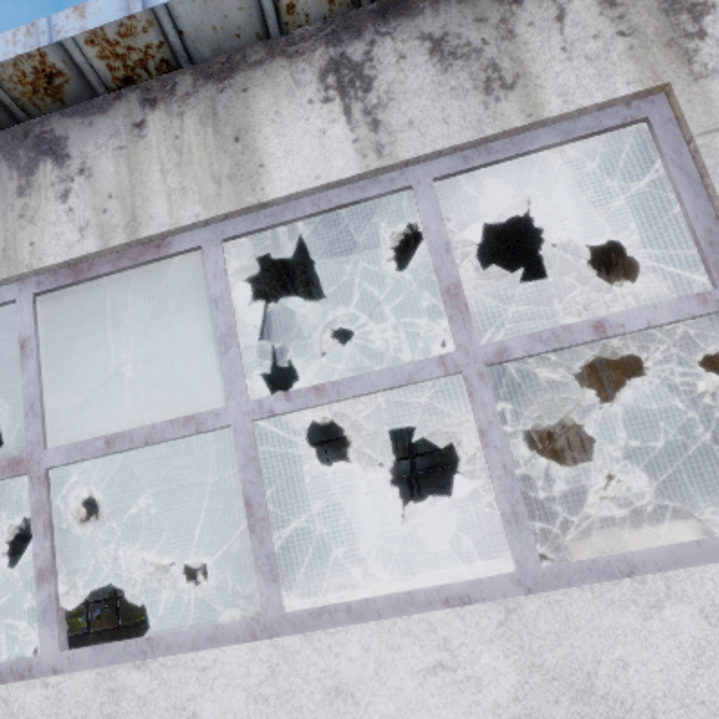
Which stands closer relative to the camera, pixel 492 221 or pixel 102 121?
pixel 102 121

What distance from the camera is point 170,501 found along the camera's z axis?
633 inches

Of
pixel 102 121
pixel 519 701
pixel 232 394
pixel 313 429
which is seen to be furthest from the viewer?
pixel 313 429

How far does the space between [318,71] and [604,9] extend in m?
1.39

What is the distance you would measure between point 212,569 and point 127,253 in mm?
16932

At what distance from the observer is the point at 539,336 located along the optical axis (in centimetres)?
275

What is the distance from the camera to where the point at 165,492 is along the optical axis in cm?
1523

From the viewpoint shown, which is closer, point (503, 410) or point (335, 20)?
point (335, 20)

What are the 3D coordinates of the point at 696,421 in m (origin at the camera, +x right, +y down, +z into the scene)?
(3.02, 0.62, 5.71)

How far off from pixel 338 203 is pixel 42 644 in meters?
2.60

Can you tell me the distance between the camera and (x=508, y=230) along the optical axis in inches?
262

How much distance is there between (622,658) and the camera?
2207 mm

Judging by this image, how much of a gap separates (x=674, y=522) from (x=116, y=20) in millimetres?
6621

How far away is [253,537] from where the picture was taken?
251 cm

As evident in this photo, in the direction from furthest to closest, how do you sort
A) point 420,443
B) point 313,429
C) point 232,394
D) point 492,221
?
point 420,443 → point 313,429 → point 492,221 → point 232,394

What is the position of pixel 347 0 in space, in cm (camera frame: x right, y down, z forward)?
(-10, -184, 335)

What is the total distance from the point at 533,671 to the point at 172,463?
12.4 m

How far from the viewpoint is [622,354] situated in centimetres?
698

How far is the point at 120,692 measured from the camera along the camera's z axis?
2.25 m

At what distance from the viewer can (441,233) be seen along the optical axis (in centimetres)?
297

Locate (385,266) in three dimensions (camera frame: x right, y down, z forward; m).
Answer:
(0.24, -0.98, 6.71)

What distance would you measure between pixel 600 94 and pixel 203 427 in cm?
243

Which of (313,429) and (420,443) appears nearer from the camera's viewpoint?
(313,429)
